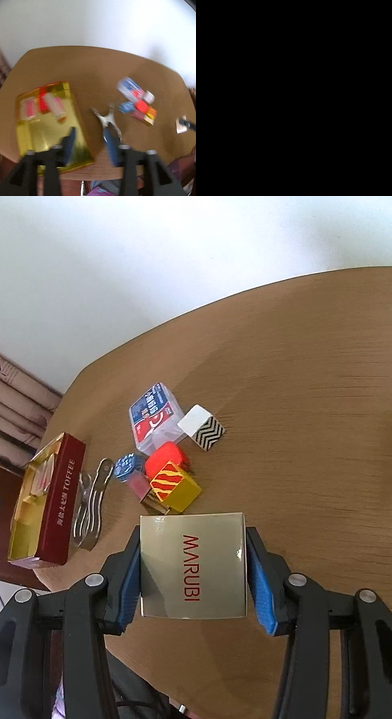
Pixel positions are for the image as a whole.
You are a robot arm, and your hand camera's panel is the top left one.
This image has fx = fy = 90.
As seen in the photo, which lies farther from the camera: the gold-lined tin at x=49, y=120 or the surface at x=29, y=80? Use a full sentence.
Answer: Comparing how far the gold-lined tin at x=49, y=120 and the surface at x=29, y=80 are from the camera, the farther is the surface at x=29, y=80.
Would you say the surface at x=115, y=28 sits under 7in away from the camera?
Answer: no
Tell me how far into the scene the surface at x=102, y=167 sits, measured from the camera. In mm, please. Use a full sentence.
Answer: The surface at x=102, y=167 appears at a camera distance of 193mm.
